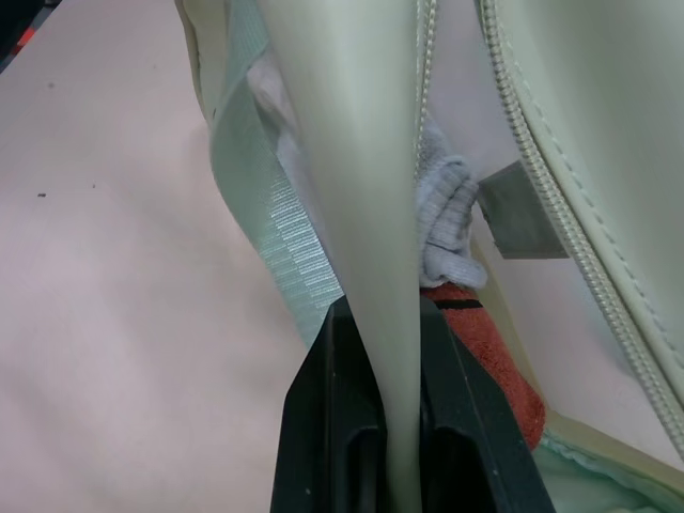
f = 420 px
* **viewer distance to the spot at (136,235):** 0.20 m.
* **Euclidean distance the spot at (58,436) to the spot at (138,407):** 0.03 m.
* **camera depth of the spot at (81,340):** 0.19 m.
